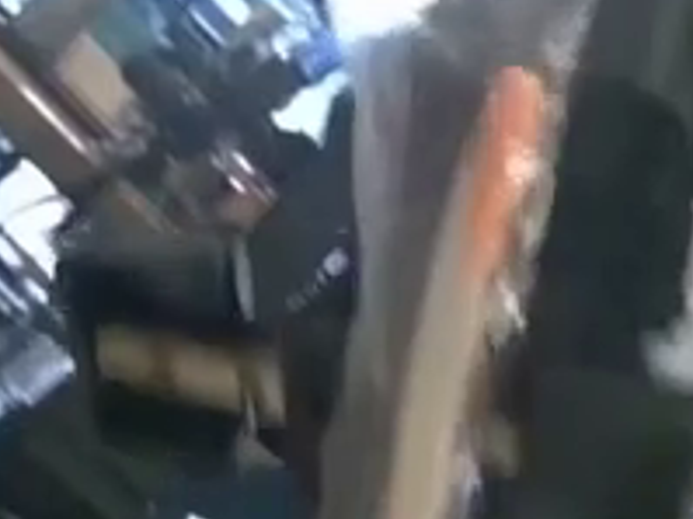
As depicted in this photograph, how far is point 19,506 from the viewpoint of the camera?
534 millimetres

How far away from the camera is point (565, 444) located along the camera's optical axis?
18.5 cm

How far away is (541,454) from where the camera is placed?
7.30 inches

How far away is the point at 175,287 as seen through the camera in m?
0.221

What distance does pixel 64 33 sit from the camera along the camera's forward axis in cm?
194.4

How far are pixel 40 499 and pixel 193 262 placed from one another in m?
0.350

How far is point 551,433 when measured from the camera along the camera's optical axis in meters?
0.187

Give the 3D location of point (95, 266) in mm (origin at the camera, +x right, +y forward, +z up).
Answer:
(-48, 224, -2)

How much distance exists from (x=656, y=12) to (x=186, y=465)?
0.133m

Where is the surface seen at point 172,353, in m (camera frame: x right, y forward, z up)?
(-0.035, 0.230, -0.019)

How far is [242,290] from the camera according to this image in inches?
8.86

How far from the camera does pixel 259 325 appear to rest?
0.226m

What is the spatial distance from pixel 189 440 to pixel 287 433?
0.119 ft

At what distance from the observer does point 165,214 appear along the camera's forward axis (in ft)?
6.319

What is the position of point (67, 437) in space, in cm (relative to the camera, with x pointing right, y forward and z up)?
(-12.9, 53.0, -8.4)
